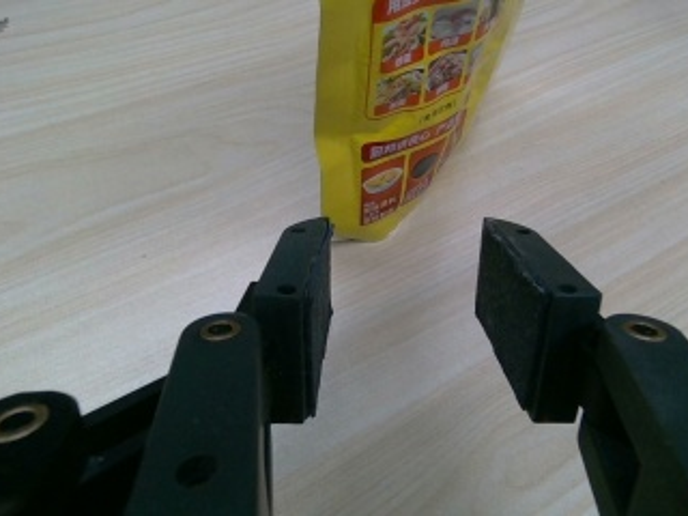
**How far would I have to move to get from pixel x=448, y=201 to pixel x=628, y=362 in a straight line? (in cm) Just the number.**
13.6

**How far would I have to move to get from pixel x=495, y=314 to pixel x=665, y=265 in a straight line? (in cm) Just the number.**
12.2

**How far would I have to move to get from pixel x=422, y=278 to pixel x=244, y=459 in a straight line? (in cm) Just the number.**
12.8

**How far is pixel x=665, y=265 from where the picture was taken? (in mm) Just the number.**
176

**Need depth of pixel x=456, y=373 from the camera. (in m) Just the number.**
0.152

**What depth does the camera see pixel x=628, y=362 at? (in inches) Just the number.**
2.5

